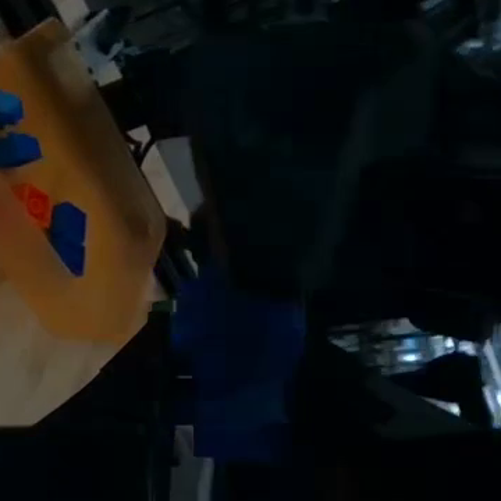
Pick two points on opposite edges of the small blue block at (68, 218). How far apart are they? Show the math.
Real size ≈ 3.7 cm
Endpoints: (66, 240), (70, 204)
Size in the image = sqrt((70 - 66)^2 + (240 - 204)^2) = 36 px
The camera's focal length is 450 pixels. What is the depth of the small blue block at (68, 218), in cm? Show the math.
Distance from the camera = focal length * real size / size in the image = 450 * 3.7 / 36 = 46.2 cm
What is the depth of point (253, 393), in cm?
8.1
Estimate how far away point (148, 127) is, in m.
0.507
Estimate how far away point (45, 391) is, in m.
0.407
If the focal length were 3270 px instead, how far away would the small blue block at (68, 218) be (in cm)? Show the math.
Distance from the camera = focal length * real size / size in the image = 3270 * 3.7 / 36 = 336.1 cm
